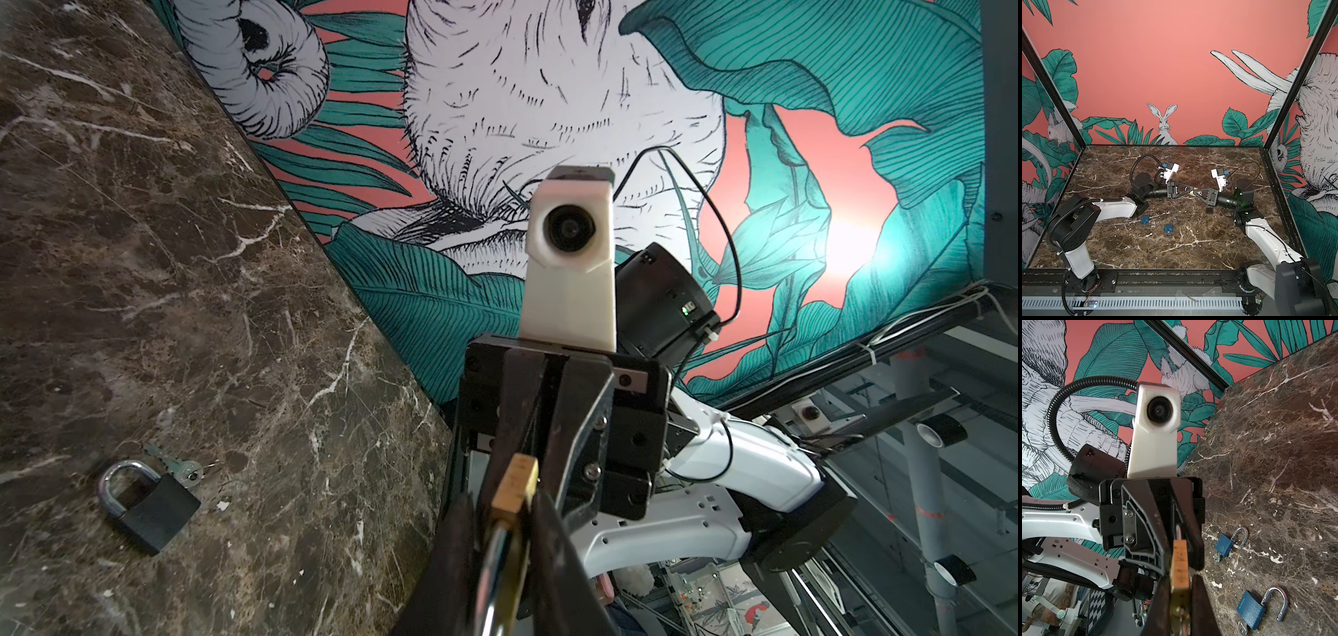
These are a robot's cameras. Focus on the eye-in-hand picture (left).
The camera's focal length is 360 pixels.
Q1. The black padlock at 152,510 and point 584,113: how much farther off is the second one in centimeters? Number only.
A1. 32.6

Q2. How far off is point 588,386 from whoever took this picture in centimeters? Number only.
A2. 14.5

Q3. The black padlock at 152,510 from point 588,386, distance in centimeters? Number only.
A3. 25.6

Q4. How far off is point 841,278 from whoever took this picture in centimeters? Number only.
A4. 62.5

Q5. Estimate the extra distance from the camera to point 367,165 compared with point 268,233. I need it in centimeters. Number only.
A5. 13.5

